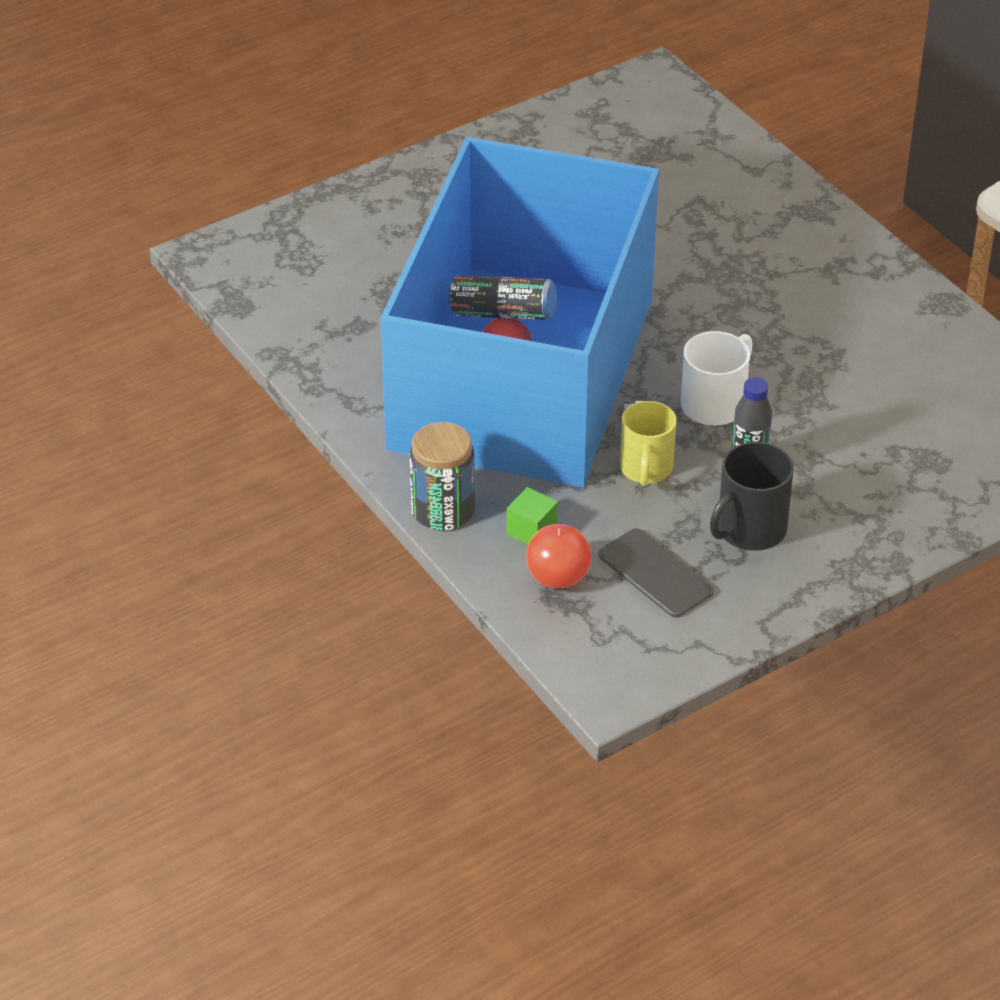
distance camera the can at (502, 297)
A) 11.3 feet B) 21.5 feet C) 3.1 feet D) 5.9 feet
Answer:
A
Am I right that the surface at (693, 311) is closer to the camera than the surface at (428, 129), or not?
A) No B) Yes
Answer:
B
From the camera's point of view, is the jar at (442, 476) more than 6 feet away?
A) No B) Yes
Answer:
B
